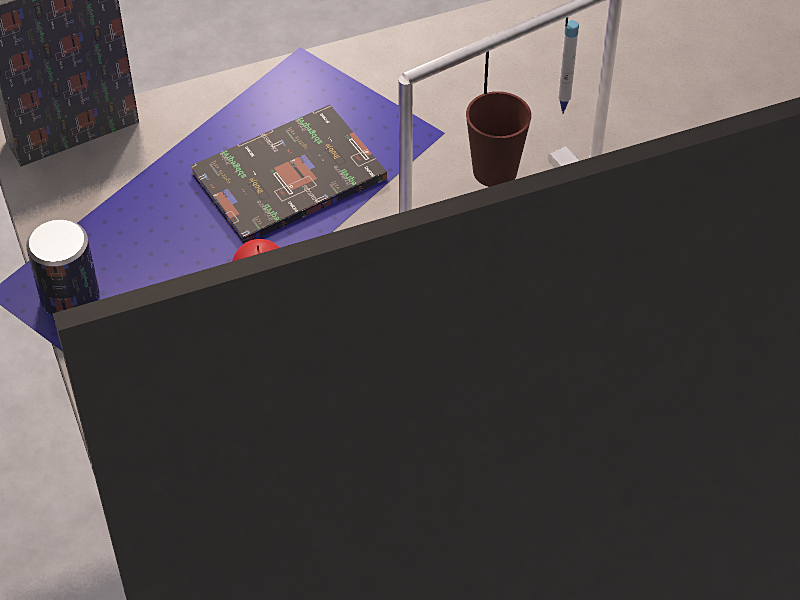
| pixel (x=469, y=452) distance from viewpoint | 185 cm |
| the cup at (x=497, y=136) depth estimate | 194 cm |
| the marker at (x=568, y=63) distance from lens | 202 cm |
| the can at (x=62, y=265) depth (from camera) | 204 cm |
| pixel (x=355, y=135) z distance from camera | 230 cm |
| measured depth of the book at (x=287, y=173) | 226 cm |
